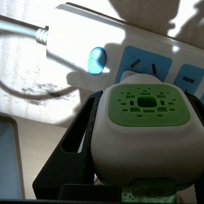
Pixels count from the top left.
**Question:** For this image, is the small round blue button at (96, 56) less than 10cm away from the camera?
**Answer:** No.

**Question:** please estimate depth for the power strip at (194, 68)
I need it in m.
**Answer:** Approx. 0.120m.

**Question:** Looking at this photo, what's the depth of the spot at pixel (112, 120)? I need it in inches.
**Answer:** Approx. 3.0in.

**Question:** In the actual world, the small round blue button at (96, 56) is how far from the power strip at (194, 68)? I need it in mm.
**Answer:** Approx. 70mm.

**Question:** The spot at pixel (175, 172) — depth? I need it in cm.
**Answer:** Approx. 6.9cm.

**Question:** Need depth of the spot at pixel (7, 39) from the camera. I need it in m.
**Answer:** Approx. 0.151m.

